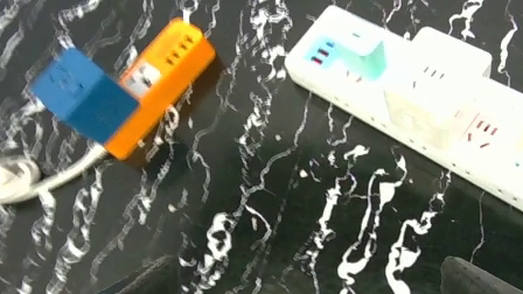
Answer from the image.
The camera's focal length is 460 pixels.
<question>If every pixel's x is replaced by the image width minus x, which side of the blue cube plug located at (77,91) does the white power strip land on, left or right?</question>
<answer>left</answer>
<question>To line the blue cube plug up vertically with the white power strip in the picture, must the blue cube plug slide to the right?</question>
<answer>yes</answer>
